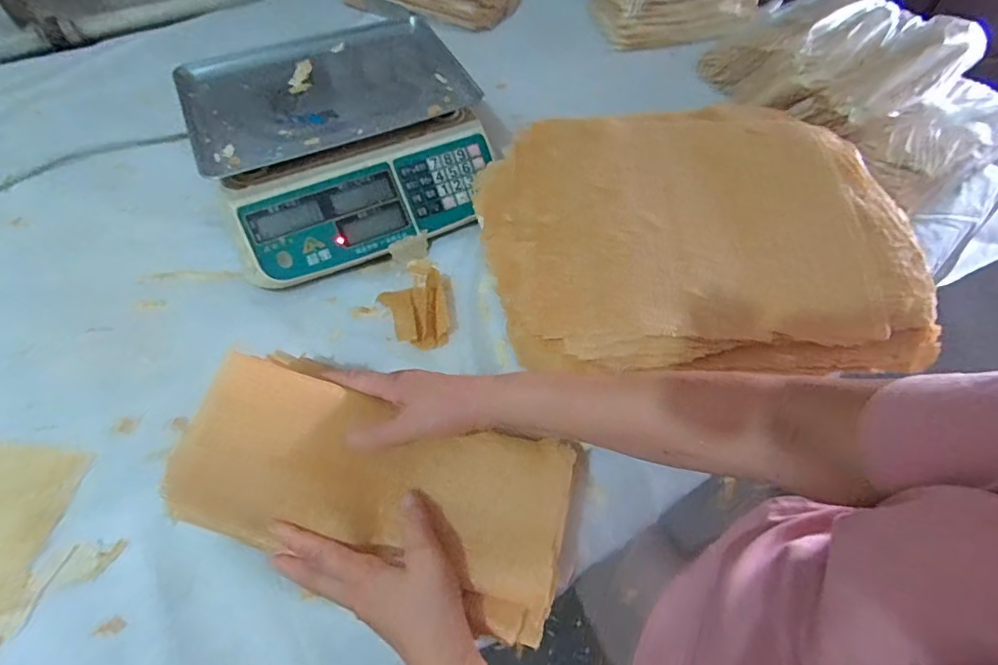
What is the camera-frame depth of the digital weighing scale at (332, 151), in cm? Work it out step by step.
Edge pixels: (199, 171), (483, 95)
Physical span across the line of sight ≈ 38.3 cm
Span in pixels = √((483 - 199)² + (171 - 95)²) = 294 px
Focal length ≈ 510 px
Distance = focal length · physical span / span in pixels = 510 · 38.3 / 294 = 66.4 cm
